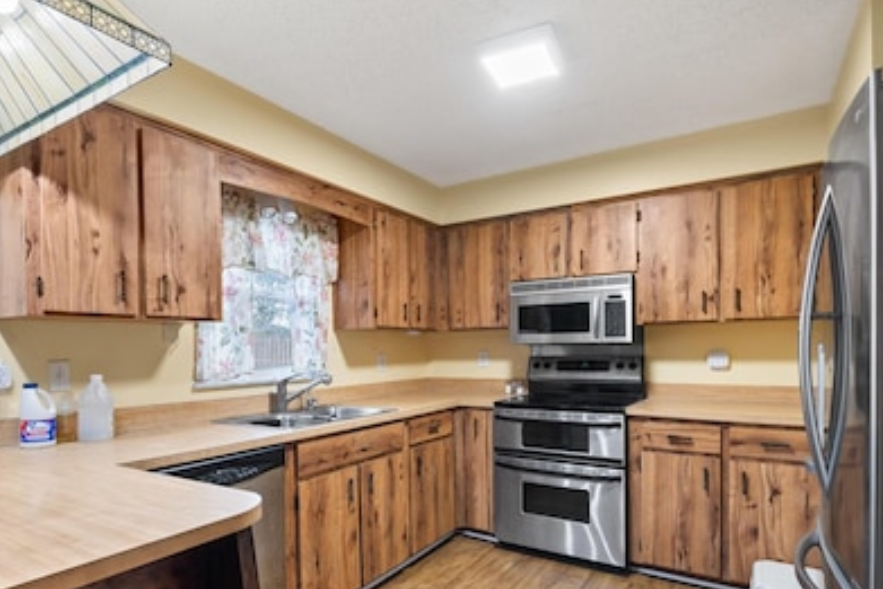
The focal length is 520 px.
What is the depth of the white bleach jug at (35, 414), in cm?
189.5
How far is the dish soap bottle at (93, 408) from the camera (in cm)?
205.3
